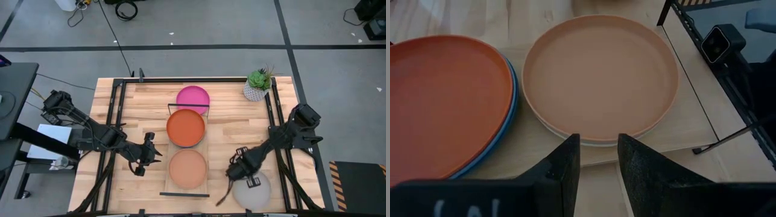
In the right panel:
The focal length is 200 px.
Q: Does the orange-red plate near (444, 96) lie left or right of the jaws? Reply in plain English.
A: The orange-red plate near (444, 96) lies to the gripper's left.
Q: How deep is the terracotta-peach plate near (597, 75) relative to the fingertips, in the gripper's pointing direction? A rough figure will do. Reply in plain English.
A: Along the gripper's pointing direction, the terracotta-peach plate near (597, 75) lies ahead of the fingertips by 18 centimetres.
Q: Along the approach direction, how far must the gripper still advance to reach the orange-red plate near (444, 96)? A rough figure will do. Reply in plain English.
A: Counting only the direction the gripper points, the orange-red plate near (444, 96) is ahead of the jaw tips by 13 centimetres.
